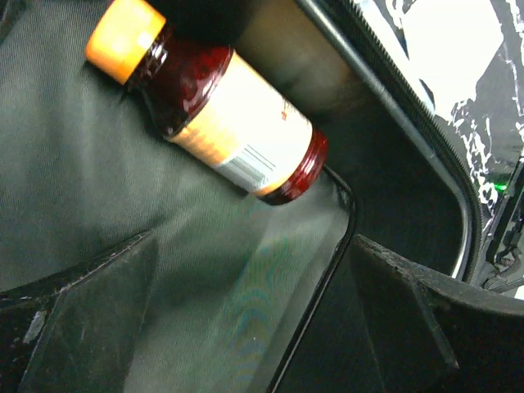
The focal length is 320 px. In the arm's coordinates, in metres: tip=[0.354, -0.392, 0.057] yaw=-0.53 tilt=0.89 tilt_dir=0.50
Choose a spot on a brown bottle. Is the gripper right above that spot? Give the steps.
Brown bottle: at (214, 106)
Where the gripper would land: (222, 226)
Gap right in the image ≈ -0.026 m
Gap up in the image ≈ 0.056 m
Image right, in the arm's axes = (cos(yaw), sin(yaw)) = (cos(-0.53), sin(-0.53)) = (0.863, -0.506)
Image up, in the arm's axes = (-sin(yaw), cos(yaw)) = (0.506, 0.863)
Move = gap right × image right + gap up × image up = -0.026 × (0.863, -0.506) + 0.056 × (0.506, 0.863) = (0.006, 0.061) m
Target = tip + move = (0.354, -0.392) + (0.006, 0.061) = (0.360, -0.331) m
Length of the move = √(0.006² + 0.061²) = 0.061 m
Lined up (within 0.02 m)? 0.061 ≥ 0.02, so no
